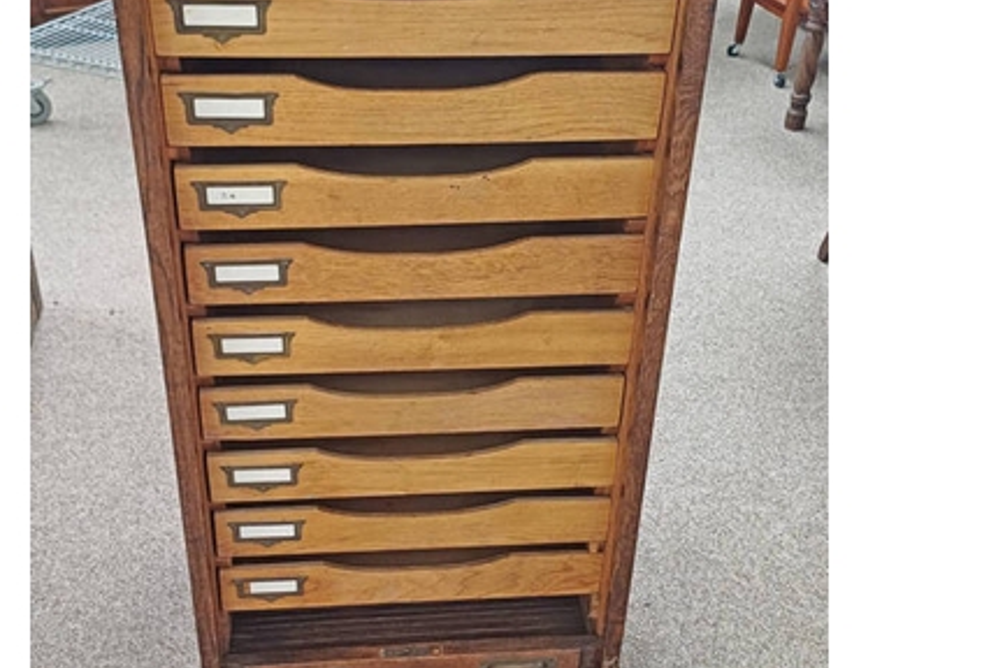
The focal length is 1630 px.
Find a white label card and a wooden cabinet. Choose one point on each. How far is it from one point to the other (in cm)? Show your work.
White label card: at (221, 15), depth ~ 140.4 cm
Wooden cabinet: at (414, 228), depth ~ 161.4 cm
Offset in the image plane ~ 24.2 cm
Depth offset = 161.4 - 140.4 = 21.0 cm
Total distance = sqrt(offset in the image plane**2 + depth offset**2) = sqrt(24.2**2 + 21.0**2) = 32.0 cm
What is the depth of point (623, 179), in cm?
151.8
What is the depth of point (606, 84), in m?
1.472
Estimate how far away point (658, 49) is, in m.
1.455
